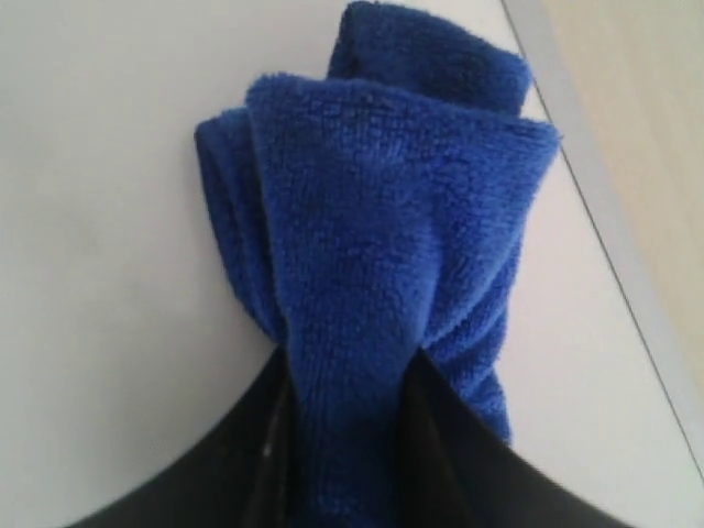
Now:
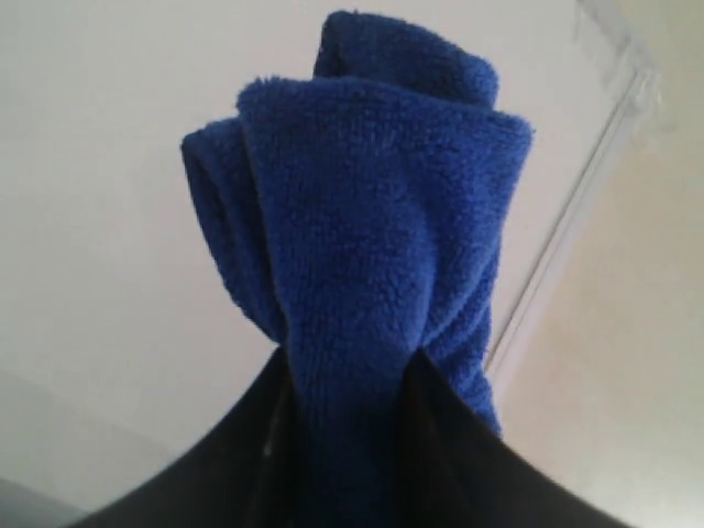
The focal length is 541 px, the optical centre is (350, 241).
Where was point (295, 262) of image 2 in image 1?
moved
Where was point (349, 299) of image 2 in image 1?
moved
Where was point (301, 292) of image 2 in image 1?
moved
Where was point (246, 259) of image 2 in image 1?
on the gripper
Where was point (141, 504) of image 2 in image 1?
on the gripper
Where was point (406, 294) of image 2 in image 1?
moved
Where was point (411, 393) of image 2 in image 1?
on the gripper
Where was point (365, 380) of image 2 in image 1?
moved
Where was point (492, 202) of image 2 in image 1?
moved
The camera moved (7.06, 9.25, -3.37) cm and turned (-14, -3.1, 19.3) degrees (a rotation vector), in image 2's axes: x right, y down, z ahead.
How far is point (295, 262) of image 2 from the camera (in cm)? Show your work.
Same point in image 1: it moved, so can't triangulate
Depth by eye ≈ 8.9 cm
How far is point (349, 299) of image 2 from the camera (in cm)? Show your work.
Same point in image 1: it moved, so can't triangulate
Depth by eye ≈ 8.8 cm
